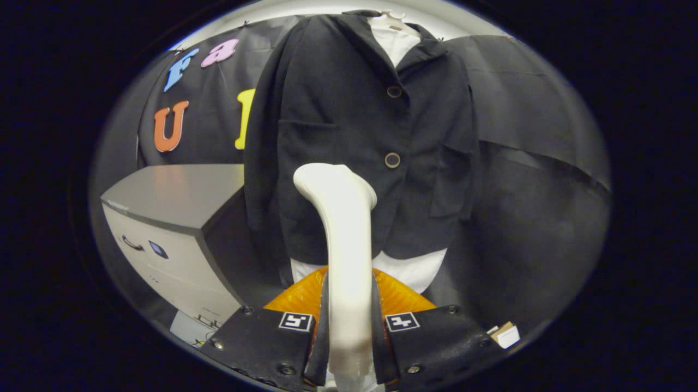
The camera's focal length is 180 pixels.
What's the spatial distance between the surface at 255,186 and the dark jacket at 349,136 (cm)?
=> 17.2 cm
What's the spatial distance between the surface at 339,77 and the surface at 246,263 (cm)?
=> 37.3 cm
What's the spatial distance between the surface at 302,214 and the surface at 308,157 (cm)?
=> 9.0 cm
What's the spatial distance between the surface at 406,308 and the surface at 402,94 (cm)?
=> 28.6 cm
